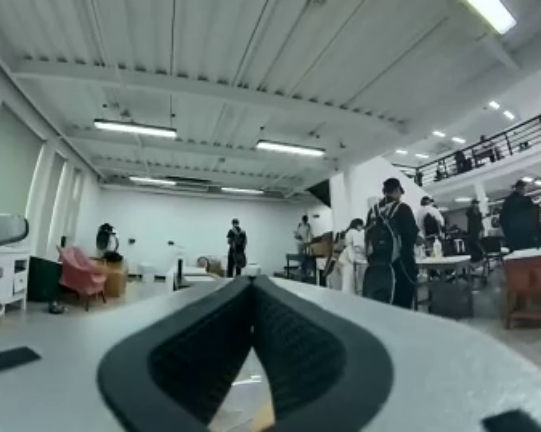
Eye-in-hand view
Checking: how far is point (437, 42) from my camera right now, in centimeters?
Looks like 172.9 cm.
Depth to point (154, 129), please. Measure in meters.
2.891 m or so.
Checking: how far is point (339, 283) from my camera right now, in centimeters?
445.7 cm.
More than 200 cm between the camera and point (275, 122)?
yes
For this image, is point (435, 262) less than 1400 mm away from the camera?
no
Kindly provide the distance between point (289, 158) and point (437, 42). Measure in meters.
~3.430 m
